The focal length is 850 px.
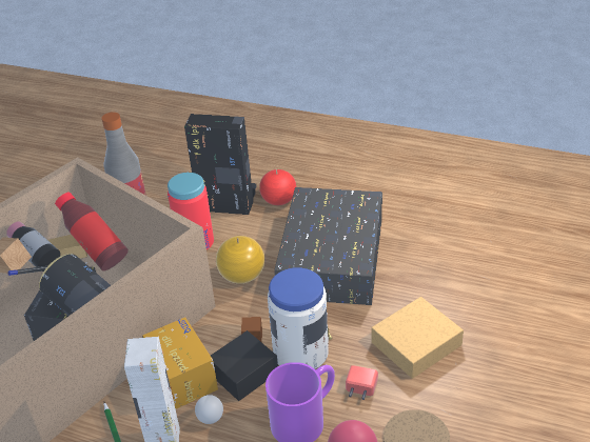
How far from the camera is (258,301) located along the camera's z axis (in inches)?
54.81

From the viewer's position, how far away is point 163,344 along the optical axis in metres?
1.240

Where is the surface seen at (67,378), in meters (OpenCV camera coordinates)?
(-0.313, 0.217, 1.181)

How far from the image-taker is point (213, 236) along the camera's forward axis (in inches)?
59.05

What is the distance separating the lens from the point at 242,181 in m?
1.513

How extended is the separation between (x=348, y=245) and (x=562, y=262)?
1.189ft

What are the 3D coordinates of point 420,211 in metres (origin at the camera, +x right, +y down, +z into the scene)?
(0.228, -0.018, 1.545)

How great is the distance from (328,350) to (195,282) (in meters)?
0.229

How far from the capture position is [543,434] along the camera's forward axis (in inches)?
45.98

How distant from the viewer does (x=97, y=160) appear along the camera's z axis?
67.76 inches

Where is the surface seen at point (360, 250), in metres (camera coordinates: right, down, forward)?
(0.106, 0.048, 1.375)

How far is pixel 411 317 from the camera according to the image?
129.9 centimetres

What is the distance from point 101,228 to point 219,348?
26.1cm

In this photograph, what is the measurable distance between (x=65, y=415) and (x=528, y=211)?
33.81 inches

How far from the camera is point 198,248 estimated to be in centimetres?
129.2

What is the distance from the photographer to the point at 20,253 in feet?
4.247
